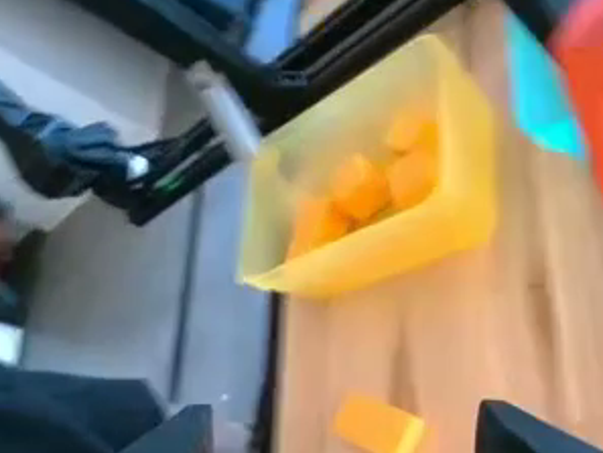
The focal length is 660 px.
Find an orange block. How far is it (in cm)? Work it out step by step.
Position in the image: (378, 427)
Endpoints: (368, 452), (391, 406)
Size in pixels = √((391 − 368)² + (452 − 406)²) = 51 px
Real size ≈ 3.2 cm
Depth = focal length × real size ÷ size in pixels = 660 × 3.2 ÷ 51 = 41.4 cm
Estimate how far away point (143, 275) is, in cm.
288.8
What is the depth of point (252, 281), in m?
0.480
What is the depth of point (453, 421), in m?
0.391
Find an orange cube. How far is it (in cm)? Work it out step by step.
Position in the image: (360, 185)
Endpoints: (341, 209), (381, 169)
Size in pixels = √((381 − 341)² + (209 − 169)²) = 57 px
Real size ≈ 4.1 cm
Depth = focal length × real size ÷ size in pixels = 660 × 4.1 ÷ 57 = 47.5 cm
